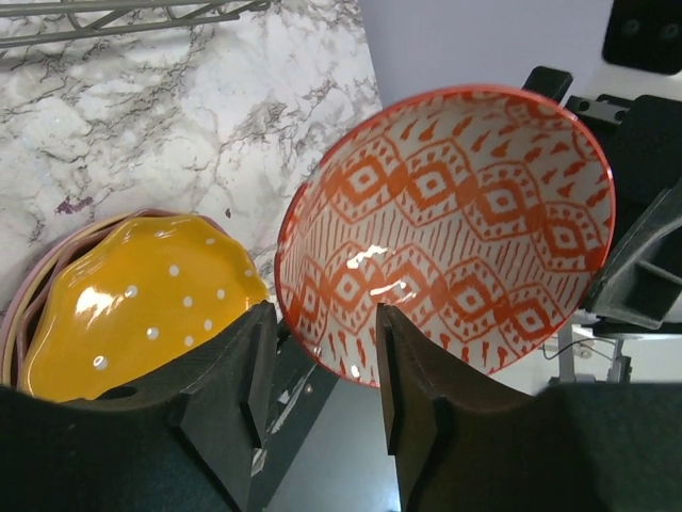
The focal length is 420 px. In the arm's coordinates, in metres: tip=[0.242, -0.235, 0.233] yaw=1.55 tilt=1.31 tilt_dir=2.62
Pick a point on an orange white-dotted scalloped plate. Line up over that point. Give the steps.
Orange white-dotted scalloped plate: pixel (140, 304)
Spot straight below the gripper: (306, 314)
Offset right in the picture ≈ 0.044 m (as if seen from straight overhead; perspective puts the point's pixel left of the landing spot)
Offset up in the picture ≈ 0.008 m
Picture right, in the arm's axes = (cos(yaw), sin(yaw)) = (cos(1.55), sin(1.55)) = (0.021, 1.000)
Picture up, in the arm's axes = (-sin(yaw), cos(yaw)) = (-1.000, 0.021)
Move = offset right × picture right + offset up × picture up = 0.044 × (0.021, 1.000) + 0.008 × (-1.000, 0.021) = (-0.007, 0.044) m
Target = tip + move = (0.242, -0.235) + (-0.007, 0.044) = (0.235, -0.191) m
Distance to move = √((-0.007)² + 0.044²) = 0.045 m
Lined up before the move (within 0.02 m)? 0.045 ≥ 0.02, so no
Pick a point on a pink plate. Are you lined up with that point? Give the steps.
Pink plate: pixel (19, 309)
Spot straight below the gripper: (306, 314)
Offset right in the picture ≈ -0.017 m
Offset up in the picture ≈ 0.004 m
Picture right, in the arm's axes = (cos(yaw), sin(yaw)) = (cos(1.55), sin(1.55)) = (0.021, 1.000)
Picture up, in the arm's axes = (-sin(yaw), cos(yaw)) = (-1.000, 0.021)
Move = offset right × picture right + offset up × picture up = -0.017 × (0.021, 1.000) + 0.004 × (-1.000, 0.021) = (-0.004, -0.017) m
Target = tip + move = (0.242, -0.235) + (-0.004, -0.017) = (0.238, -0.252) m
Distance to move = √((-0.004)² + (-0.017)²) = 0.017 m
Lined up (within 0.02 m)? 0.017 < 0.02, so yes
